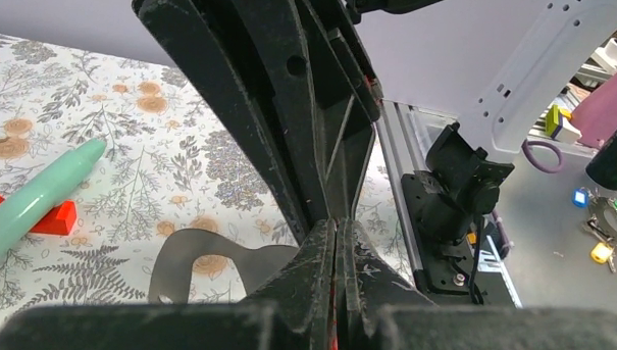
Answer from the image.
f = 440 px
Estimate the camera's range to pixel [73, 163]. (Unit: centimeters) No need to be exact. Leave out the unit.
48

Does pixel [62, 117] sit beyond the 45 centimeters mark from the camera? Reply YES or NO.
YES.

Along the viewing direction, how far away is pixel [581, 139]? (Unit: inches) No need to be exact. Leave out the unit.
34

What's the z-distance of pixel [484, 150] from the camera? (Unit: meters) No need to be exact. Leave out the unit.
0.45

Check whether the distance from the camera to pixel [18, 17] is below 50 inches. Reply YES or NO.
YES.

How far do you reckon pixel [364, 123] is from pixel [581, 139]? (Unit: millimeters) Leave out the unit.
860

